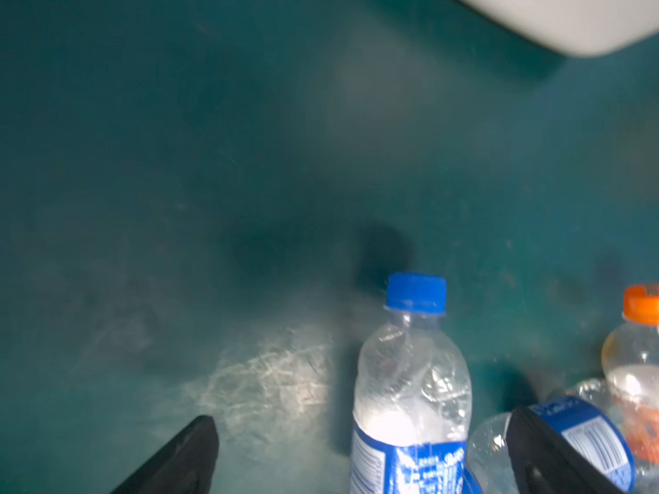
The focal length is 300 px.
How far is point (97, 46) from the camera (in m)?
0.124
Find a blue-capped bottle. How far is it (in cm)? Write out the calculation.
Position in the image: (412, 378)
Edges: (355, 382), (471, 388)
Apparent size = sqrt((471 - 355)^2 + (388 - 382)^2) = 116 px
True size: about 5.5 cm
Depth = focal length * true size / apparent size = 300 * 5.5 / 116 = 14.2 cm
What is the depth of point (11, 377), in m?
0.124
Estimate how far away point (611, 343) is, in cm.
22.8
